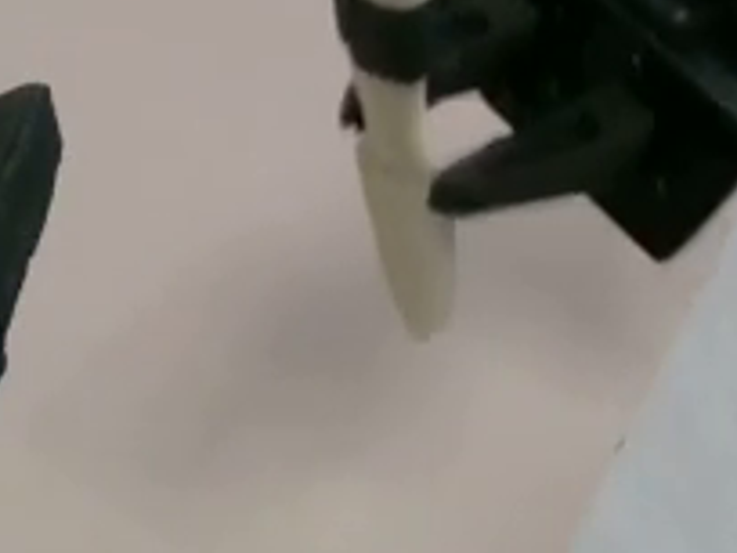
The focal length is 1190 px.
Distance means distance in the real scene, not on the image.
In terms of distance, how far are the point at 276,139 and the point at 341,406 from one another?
212 millimetres

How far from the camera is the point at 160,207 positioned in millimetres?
651

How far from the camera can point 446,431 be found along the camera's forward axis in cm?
59.2

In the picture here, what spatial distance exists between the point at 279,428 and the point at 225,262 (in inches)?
4.45

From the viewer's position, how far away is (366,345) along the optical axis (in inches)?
24.41

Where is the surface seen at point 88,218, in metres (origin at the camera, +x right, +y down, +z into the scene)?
(-0.146, -0.031, 0.625)

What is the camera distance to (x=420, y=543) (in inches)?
21.15

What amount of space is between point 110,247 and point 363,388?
0.488 feet

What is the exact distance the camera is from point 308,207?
68.9cm

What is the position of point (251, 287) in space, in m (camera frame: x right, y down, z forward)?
(-0.062, 0.005, 0.625)

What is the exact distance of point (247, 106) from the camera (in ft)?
2.442

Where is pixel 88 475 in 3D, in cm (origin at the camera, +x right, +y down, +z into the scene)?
(-11.8, 8.3, 51.2)

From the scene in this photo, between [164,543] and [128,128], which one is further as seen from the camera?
[128,128]

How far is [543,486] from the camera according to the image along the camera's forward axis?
0.587 metres

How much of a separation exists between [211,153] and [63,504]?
262 mm

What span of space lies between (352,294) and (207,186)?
0.352 ft

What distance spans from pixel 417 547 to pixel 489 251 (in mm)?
221

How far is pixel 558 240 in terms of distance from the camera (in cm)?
74.3

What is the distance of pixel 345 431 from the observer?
22.46 inches
